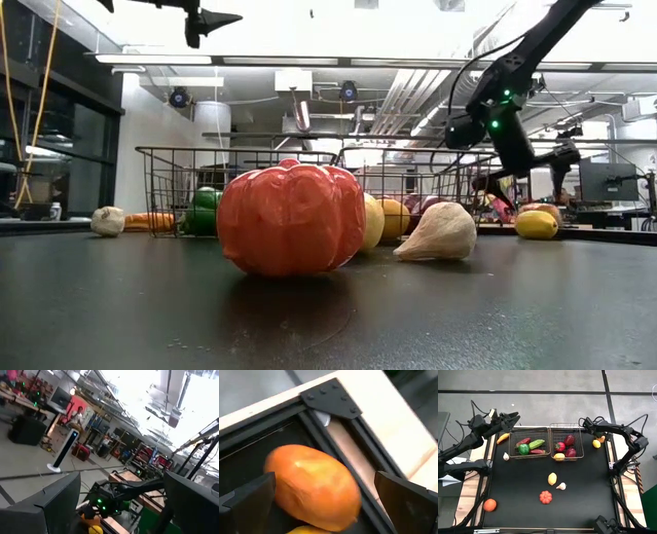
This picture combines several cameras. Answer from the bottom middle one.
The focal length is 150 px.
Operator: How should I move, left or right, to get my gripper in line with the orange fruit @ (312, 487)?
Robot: Left.
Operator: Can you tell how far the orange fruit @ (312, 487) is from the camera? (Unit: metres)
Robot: ~0.105 meters.
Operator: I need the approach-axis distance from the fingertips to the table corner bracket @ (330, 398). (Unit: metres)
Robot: ~0.114 meters.
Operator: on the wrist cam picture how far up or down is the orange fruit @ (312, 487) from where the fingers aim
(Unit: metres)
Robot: Down by 0.005 meters.
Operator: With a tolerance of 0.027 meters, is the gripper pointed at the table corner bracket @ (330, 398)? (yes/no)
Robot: No.
